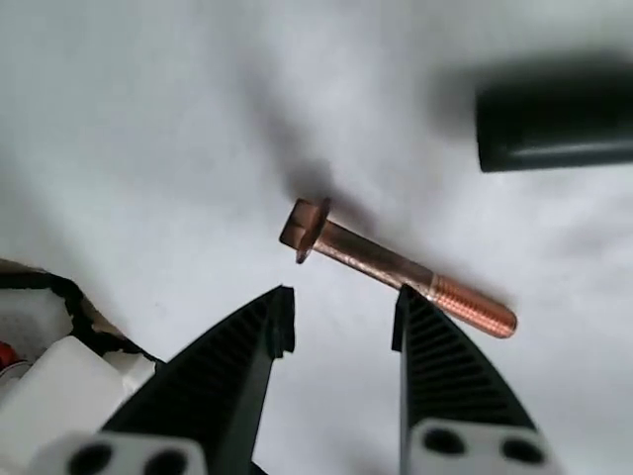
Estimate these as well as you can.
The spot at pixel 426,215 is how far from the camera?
130 millimeters.

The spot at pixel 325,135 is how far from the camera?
125 millimeters.

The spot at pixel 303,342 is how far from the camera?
185 millimeters.

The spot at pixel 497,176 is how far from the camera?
116 millimeters.

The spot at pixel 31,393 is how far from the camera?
191 millimeters.

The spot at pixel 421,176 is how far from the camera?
123 millimeters.

